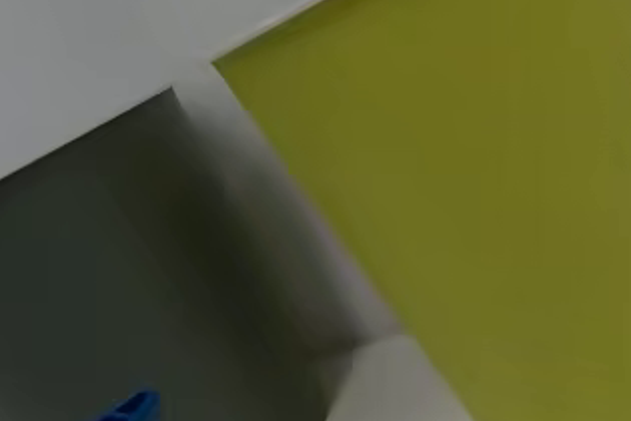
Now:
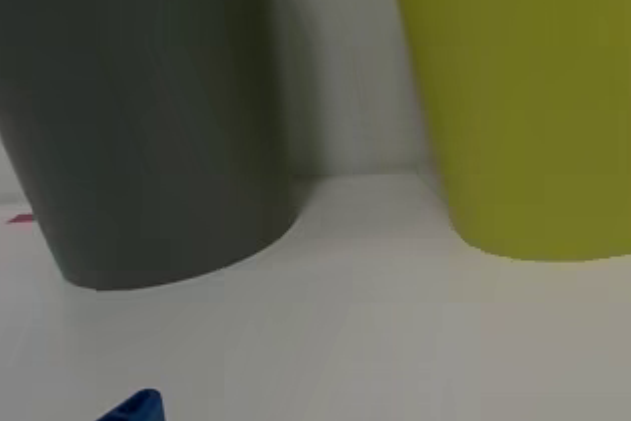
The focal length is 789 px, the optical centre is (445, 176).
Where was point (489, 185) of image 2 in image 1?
[477, 387]
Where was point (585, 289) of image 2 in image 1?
out of view
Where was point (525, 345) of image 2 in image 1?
out of view
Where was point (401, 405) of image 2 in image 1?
out of view
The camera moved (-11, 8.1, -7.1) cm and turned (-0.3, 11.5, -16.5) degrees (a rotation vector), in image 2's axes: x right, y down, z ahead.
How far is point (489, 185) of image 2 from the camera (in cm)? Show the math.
Match in image 1: (477, 387)
Lens distortion: small
Corrected for the turn = (477, 387) rotated by (0.3, -11.5, 16.5) degrees = (257, 364)
Disparity in x = 257 - 489 = -232 px
Pixels from centre = 257 - 445 = -188 px
Depth = (focal length * move right - pixels from centre * move ahead) / disparity = (789 * (-11) - (-188) * (-7.1)) / (-232) = (-8679 - 1334.8) / (-232) = -10013.8 / (-232) = 43.2 cm
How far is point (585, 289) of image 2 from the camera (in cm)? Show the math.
Match in image 1: out of view, so can't triangulate
Depth ≈ 39.6 cm
